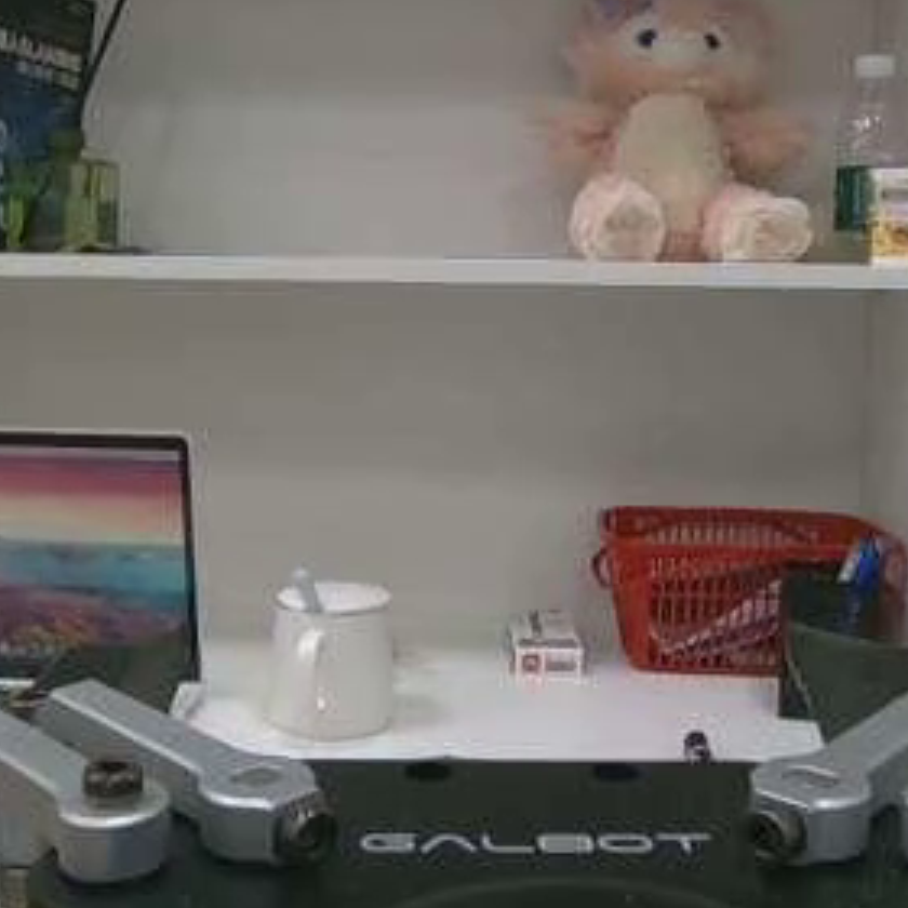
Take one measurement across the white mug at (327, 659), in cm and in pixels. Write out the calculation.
Actual span ≈ 8.4 cm
Opposite edges: (274, 659), (390, 659)
Span in pixels = 390 - 274 = 116 px
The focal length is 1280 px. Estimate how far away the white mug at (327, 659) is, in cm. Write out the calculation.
Distance from the camera = focal length * actual span / span in pixels = 1280 * 8.4 / 116 = 92.7 cm
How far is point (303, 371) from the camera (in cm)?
125.3
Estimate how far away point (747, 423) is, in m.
1.22
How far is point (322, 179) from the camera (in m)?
1.24
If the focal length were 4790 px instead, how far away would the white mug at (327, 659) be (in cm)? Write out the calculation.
Distance from the camera = focal length * actual span / span in pixels = 4790 * 8.4 / 116 = 346.9 cm
